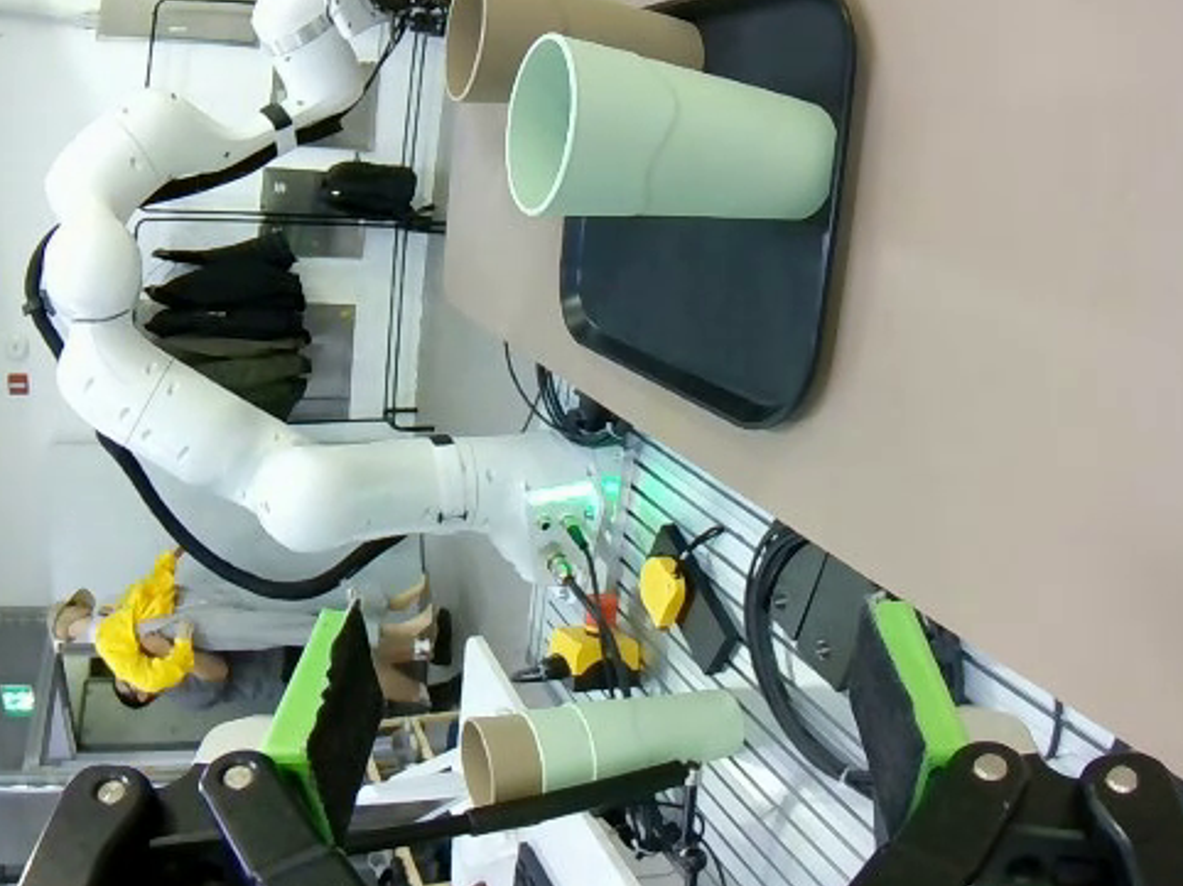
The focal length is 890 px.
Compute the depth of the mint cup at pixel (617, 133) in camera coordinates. The depth is 38.2 cm.
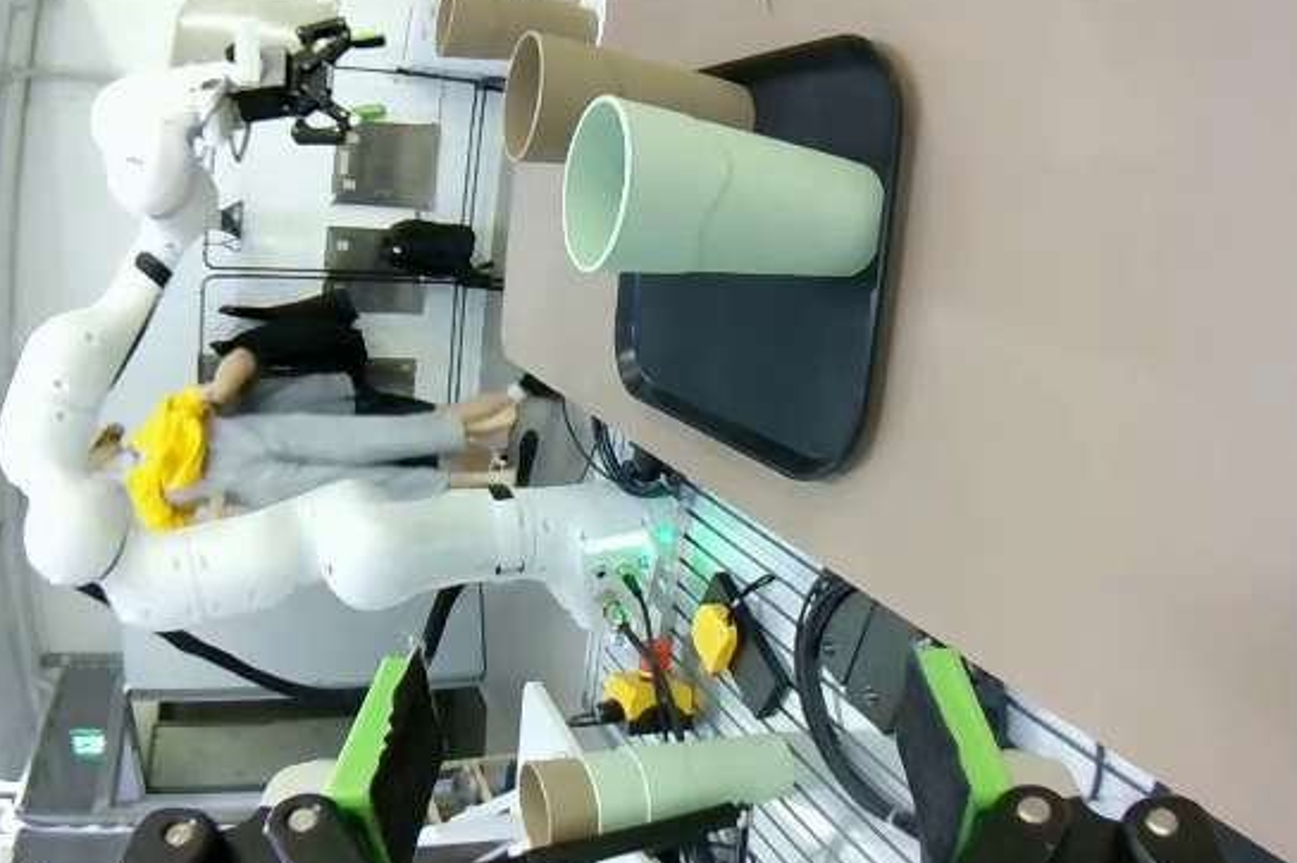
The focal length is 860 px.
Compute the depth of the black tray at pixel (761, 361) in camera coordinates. The depth is 56.6 cm.
